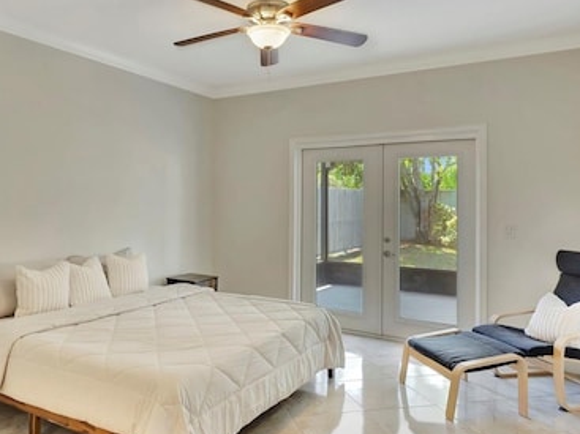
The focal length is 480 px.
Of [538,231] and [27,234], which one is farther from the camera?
[538,231]

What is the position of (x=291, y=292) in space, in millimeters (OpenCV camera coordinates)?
(-5, 812, 5313)

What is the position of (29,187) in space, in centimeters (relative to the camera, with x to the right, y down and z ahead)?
(-205, -23, 356)

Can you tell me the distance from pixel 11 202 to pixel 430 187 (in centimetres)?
364

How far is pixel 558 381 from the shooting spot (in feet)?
11.1

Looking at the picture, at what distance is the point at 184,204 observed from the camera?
528 cm

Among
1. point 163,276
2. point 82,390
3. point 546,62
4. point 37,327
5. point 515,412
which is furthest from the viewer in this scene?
point 163,276

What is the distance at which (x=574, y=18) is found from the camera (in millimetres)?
3613

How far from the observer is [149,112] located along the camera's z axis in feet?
15.5

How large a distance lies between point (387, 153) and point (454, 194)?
0.73m

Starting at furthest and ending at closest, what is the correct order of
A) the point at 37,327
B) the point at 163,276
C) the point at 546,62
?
1. the point at 163,276
2. the point at 546,62
3. the point at 37,327

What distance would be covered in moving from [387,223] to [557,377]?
1.93 metres

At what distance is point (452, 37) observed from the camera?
3.96 meters

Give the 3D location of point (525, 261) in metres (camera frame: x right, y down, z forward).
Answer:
(1.94, 0.35, 4.27)

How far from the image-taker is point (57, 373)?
2.44 metres

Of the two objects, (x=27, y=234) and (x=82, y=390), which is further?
(x=27, y=234)

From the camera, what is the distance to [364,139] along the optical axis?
16.0 feet

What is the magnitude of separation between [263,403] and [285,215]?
2762 millimetres

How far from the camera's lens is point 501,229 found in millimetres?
4341

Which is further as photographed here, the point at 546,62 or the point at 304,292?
the point at 304,292

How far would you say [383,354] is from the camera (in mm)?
4462

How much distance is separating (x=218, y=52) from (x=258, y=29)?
160 centimetres

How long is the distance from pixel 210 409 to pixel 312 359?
1.18m
